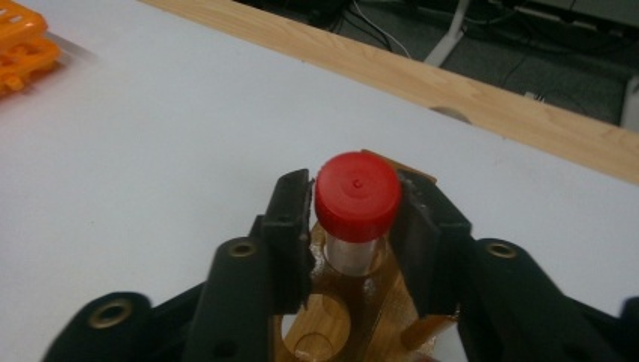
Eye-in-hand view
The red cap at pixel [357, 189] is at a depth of 67 mm.
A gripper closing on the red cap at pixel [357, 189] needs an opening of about 17 mm.
